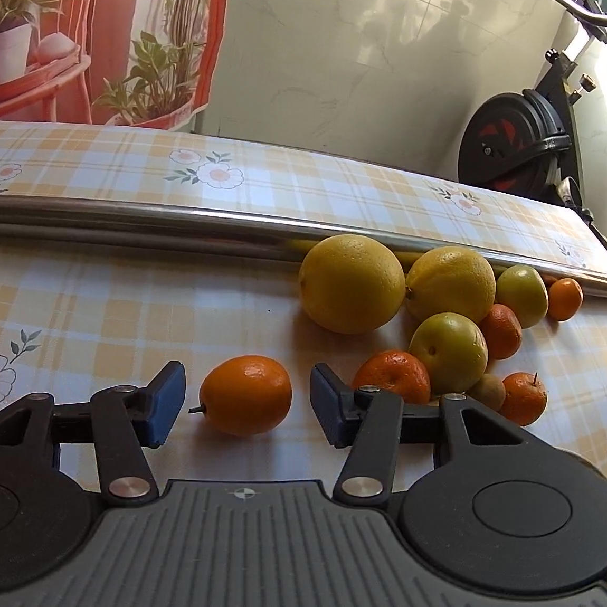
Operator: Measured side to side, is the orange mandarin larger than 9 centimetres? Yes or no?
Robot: no
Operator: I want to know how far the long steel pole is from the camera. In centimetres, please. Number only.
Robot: 22.1
